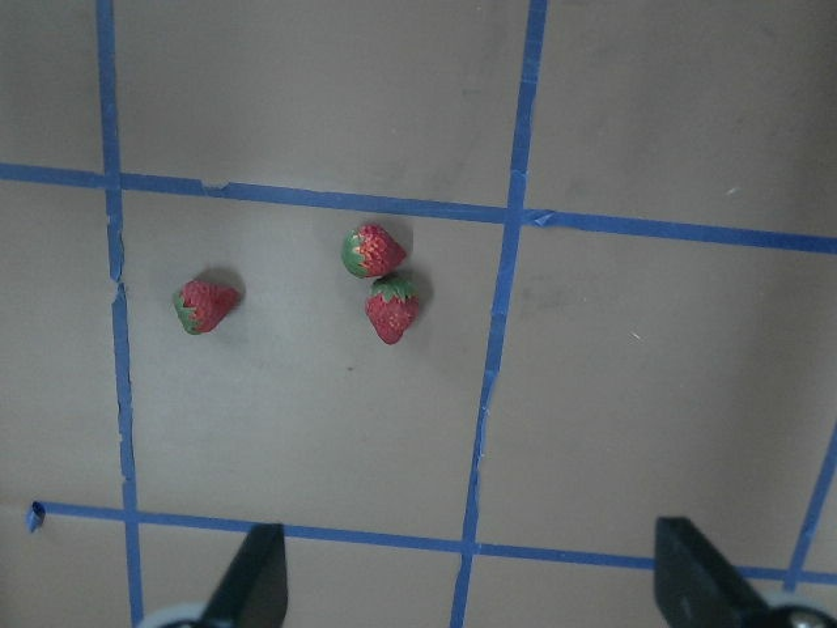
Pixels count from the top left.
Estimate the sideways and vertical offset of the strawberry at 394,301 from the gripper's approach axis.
It's 1.2 inches left and 1.8 inches up.
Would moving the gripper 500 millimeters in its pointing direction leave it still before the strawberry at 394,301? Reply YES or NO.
NO
